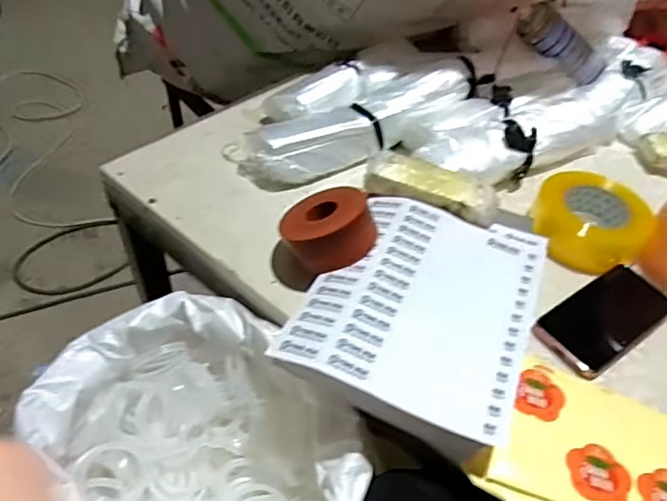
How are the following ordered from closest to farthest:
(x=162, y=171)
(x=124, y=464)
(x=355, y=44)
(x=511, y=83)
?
(x=124, y=464) → (x=162, y=171) → (x=511, y=83) → (x=355, y=44)

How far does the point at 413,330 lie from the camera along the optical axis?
0.500m

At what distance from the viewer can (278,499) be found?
551 millimetres

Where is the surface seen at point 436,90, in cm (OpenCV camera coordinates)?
(14.7, -22.6, 75.8)

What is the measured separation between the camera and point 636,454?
46.3cm

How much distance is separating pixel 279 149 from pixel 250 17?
1.330ft

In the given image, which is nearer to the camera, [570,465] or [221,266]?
[570,465]

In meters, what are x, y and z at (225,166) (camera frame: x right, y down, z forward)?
(-0.143, -0.111, 0.714)

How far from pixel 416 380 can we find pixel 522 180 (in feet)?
1.288

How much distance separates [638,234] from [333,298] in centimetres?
39.0

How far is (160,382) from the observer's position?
0.566 meters

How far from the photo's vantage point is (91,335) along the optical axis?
0.550 meters

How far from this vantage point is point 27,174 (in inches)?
59.75

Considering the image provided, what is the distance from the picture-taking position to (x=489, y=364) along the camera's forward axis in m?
0.482

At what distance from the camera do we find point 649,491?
0.439m

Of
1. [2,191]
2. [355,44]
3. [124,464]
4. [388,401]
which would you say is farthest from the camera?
[2,191]

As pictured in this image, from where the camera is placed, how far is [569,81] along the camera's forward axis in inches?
33.35

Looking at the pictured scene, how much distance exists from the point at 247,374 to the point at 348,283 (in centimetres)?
16.4

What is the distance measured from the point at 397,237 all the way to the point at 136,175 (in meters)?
0.345

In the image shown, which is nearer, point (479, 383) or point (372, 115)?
point (479, 383)

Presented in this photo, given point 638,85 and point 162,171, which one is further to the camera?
point 638,85

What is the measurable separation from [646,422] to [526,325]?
0.460ft

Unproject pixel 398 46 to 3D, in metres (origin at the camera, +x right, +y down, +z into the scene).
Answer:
(0.112, -0.349, 0.922)
